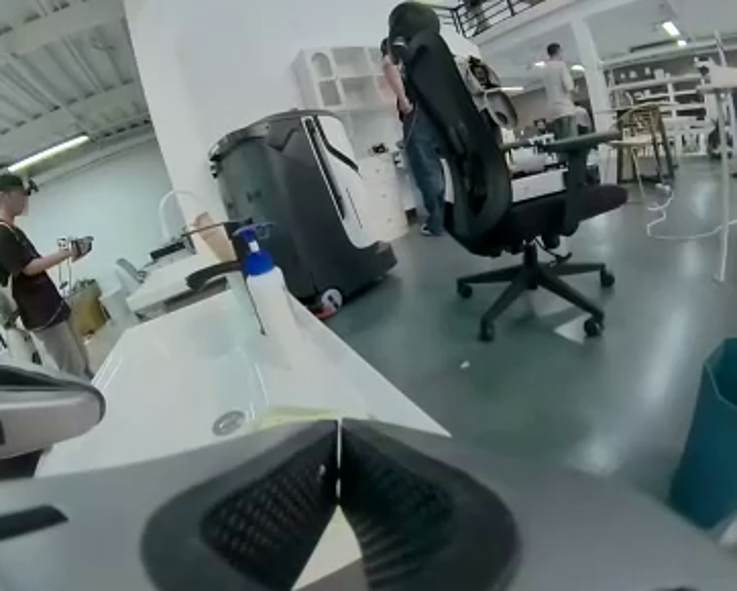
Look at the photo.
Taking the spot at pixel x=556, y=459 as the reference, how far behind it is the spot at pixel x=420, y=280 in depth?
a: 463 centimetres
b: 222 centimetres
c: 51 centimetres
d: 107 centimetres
d
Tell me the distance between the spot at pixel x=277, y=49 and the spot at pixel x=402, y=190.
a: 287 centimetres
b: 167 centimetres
b
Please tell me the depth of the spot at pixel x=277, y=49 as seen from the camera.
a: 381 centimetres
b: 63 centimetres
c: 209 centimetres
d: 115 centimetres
c
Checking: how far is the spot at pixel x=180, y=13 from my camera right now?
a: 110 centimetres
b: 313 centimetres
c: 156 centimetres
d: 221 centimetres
c
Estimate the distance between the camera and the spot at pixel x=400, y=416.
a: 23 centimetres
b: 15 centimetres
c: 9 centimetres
a
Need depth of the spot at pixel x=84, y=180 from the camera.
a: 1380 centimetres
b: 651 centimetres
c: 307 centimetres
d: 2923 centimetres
c
